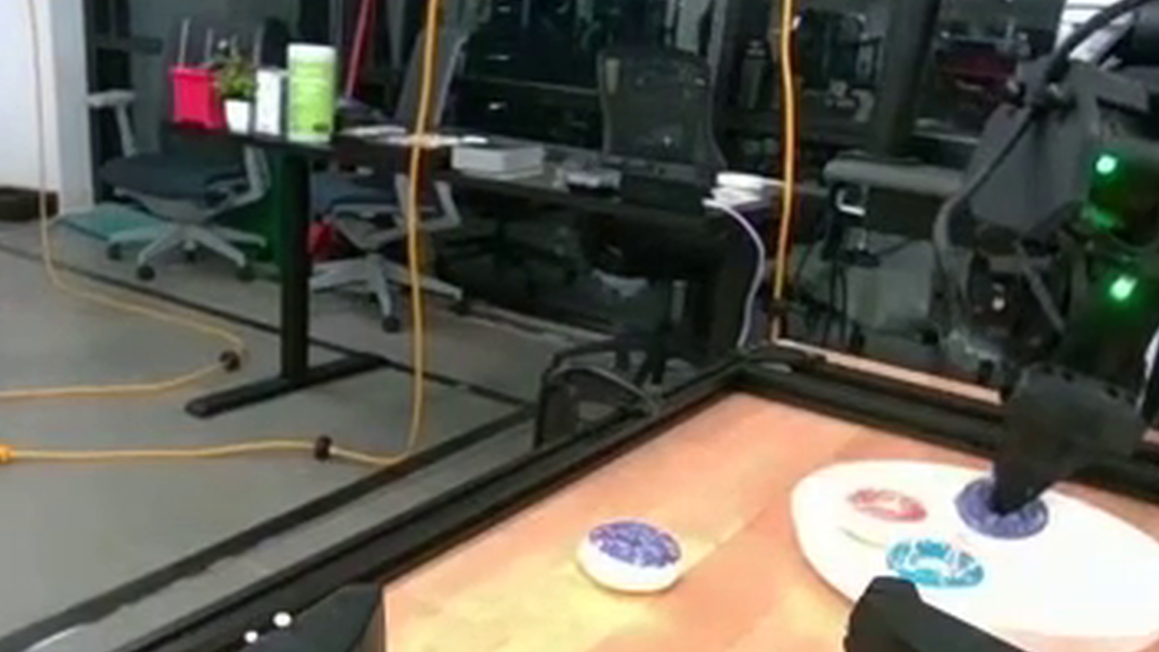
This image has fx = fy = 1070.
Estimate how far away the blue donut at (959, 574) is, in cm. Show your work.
Real size ≈ 4.6 cm
Edges: (887, 564), (979, 564)
Apparent size = 979 − 887 = 92 px
Distance = focal length × real size ÷ apparent size = 1070 × 4.6 ÷ 92 = 53.5 cm
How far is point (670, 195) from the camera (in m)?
2.143
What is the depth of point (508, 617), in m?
0.483
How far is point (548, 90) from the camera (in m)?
3.688
